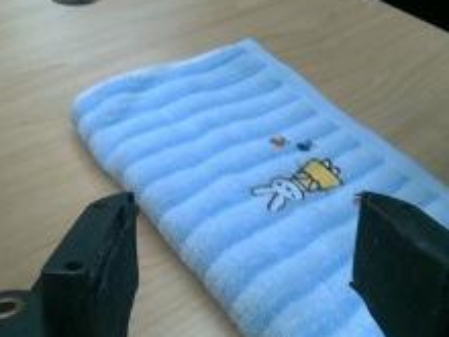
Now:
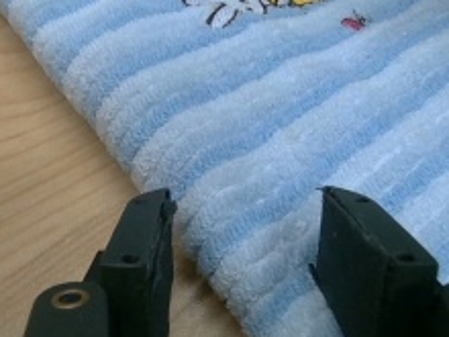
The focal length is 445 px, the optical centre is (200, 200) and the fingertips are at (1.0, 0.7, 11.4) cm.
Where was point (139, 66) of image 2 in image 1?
[231, 242]
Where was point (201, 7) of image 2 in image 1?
[262, 196]
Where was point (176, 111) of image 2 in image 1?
[257, 272]
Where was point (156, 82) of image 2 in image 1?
[242, 253]
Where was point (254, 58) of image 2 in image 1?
[299, 233]
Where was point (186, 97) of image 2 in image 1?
[262, 262]
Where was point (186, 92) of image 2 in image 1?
[262, 259]
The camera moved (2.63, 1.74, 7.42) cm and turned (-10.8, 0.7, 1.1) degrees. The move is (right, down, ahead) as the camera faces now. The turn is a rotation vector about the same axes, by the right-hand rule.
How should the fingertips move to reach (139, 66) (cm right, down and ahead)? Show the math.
Match in image 1: (231, 242)
Lens distortion: small
Corrected for the turn = (231, 242) rotated by (10.8, -0.7, -1.1) degrees = (226, 157)
Parallax in y = 157 - 66 = 91 px
Pixels from centre = 157 - 200 = -43 px
Depth = (focal length * move down - pixels from centre * move ahead) / parallax = (445 * 1.74 - (-43) * 7.42) / 91 = (774.3 - (-319.06)) / 91 = 1093.36 / 91 = 12.0 cm
Right of the camera = (x - centre x) * depth / focal length = (139 - 200) * 12.0 / 445 = -1.6 cm
Down from the camera = (y - centre y) * depth / focal length = (66 - 200) * 12.0 / 445 = -3.6 cm
Offset = (right, down, depth) - fingertips = (-1.6, -3.6, 12.0) - (1.0, 0.7, 11.4) = (-2.6, -4.3, 0.6) cm
Would the fingertips close on that exact spot? no
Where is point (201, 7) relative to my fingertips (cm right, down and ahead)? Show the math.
Match in image 1: (262, 196)
Lens distortion: small
Corrected for the turn = (262, 196) rotated by (10.8, -0.7, -1.1) degrees = (257, 110)
Parallax in y = 110 - 7 = 103 px
Pixels from centre = 110 - 200 = -90 px
Depth = (focal length * move down - pixels from centre * move ahead) / parallax = (445 * 1.74 - (-90) * 7.42) / 103 = (774.3 - (-667.8)) / 103 = 1442.1 / 103 = 14.0 cm
Right of the camera = (x - centre x) * depth / focal length = (201 - 200) * 14.0 / 445 = 0.0 cm
Down from the camera = (y - centre y) * depth / focal length = (7 - 200) * 14.0 / 445 = -6.1 cm
Offset = (right, down, depth) - fingertips = (0.0, -6.1, 14.0) - (1.0, 0.7, 11.4) = (-1.0, -6.8, 2.6) cm
Would the fingertips close on that exact spot? no
